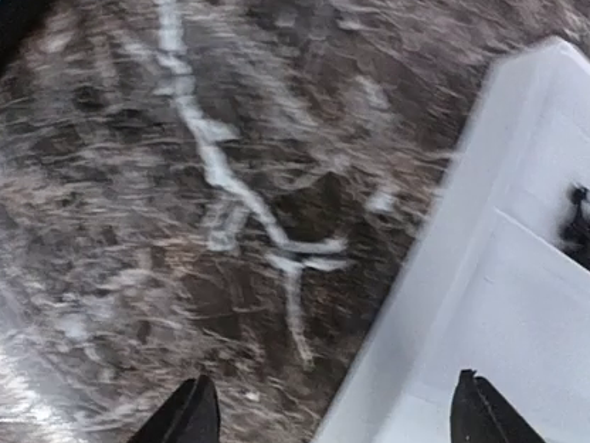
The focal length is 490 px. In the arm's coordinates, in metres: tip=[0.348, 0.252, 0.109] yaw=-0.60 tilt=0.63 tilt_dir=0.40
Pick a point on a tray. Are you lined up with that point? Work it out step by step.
Tray: at (516, 283)
Going straight down, the gripper lands at: (245, 303)
Gap right in the picture ≈ 0.132 m
Gap up in the picture ≈ -0.003 m
Picture right, in the arm's axes = (cos(yaw), sin(yaw)) = (cos(-0.60), sin(-0.60)) = (0.825, -0.565)
Picture up, in the arm's axes = (-sin(yaw), cos(yaw)) = (0.565, 0.825)
Move = gap right × picture right + gap up × picture up = 0.132 × (0.825, -0.565) + (-0.003) × (0.565, 0.825) = (0.107, -0.077) m
Goal = tip + move = (0.348, 0.252) + (0.107, -0.077) = (0.455, 0.175) m
Distance to move = √(0.107² + (-0.077)²) = 0.132 m
Lined up (within 0.02 m)? 0.132 ≥ 0.02, so no
